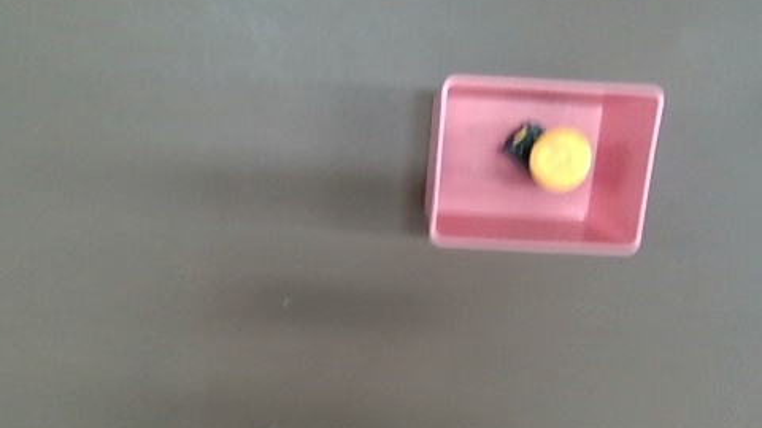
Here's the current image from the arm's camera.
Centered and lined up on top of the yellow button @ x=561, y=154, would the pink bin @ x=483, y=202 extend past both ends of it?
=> yes
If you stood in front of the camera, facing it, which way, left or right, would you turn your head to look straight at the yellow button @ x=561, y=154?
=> left
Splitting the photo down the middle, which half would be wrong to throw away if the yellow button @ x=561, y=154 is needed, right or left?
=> right
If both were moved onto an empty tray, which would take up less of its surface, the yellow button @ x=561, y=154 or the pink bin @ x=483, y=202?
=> the yellow button
